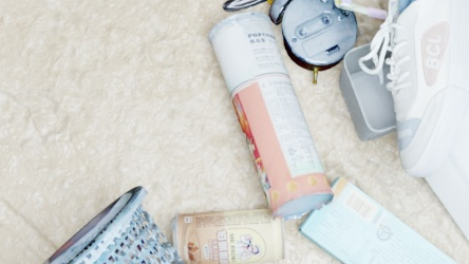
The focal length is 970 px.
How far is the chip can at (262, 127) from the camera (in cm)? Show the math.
Edges: (233, 14), (306, 213)
Real span across the view ≈ 22.4 cm
Apparent span = √((306 - 233)² + (213 - 14)²) = 212 px
Depth = focal length · real span / apparent span = 970 · 22.4 / 212 = 102.5 cm
